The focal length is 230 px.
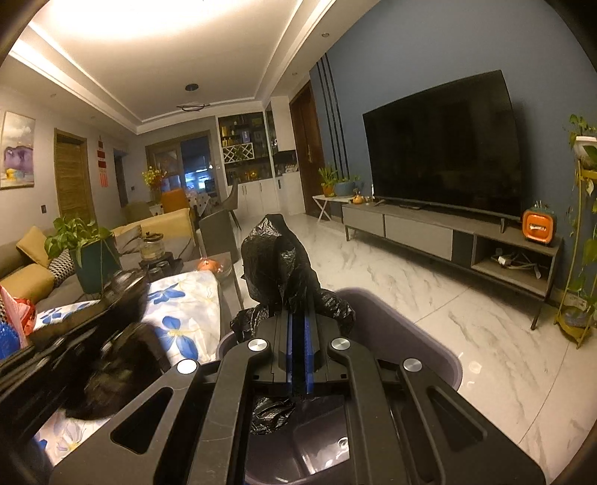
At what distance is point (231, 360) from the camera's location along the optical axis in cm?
6.9

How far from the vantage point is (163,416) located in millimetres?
43

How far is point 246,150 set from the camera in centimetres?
444.0

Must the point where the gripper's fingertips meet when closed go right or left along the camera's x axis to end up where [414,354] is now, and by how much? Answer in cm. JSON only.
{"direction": "right", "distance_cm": 13.9}

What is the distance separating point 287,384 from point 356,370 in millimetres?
23

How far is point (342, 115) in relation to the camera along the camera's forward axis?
2.381 meters

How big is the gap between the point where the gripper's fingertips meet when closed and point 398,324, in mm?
191

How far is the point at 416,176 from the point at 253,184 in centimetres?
368.3

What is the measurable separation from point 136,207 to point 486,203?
11.420 feet

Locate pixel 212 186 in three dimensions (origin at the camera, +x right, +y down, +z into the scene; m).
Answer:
(-1.757, -1.241, 4.453)

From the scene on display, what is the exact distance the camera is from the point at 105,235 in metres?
0.543

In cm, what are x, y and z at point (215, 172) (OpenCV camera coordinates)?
(-168.0, -152.8, 439.0)

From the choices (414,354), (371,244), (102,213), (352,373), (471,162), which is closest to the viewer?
(352,373)

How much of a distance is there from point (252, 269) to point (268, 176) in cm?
485.3

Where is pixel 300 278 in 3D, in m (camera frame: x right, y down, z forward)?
(0.001, 0.014, 0.102)

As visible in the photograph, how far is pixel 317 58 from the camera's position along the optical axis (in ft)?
7.851

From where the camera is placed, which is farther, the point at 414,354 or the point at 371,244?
the point at 371,244

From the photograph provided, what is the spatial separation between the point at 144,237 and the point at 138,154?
4.288 m

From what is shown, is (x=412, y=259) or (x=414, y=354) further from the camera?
(x=412, y=259)

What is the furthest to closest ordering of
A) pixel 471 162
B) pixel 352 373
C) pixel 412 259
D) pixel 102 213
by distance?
pixel 102 213 → pixel 412 259 → pixel 471 162 → pixel 352 373

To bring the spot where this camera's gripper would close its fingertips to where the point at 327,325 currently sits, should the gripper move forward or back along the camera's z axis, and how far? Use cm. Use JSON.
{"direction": "back", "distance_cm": 3.2}

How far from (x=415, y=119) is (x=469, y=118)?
46.8cm

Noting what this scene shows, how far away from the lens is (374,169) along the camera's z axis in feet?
6.412

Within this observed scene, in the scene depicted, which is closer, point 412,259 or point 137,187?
point 412,259

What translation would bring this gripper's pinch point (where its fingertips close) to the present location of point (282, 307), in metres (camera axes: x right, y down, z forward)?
(-0.008, -0.008, -0.025)

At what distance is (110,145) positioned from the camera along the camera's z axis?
2893 millimetres

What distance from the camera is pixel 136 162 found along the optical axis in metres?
3.775
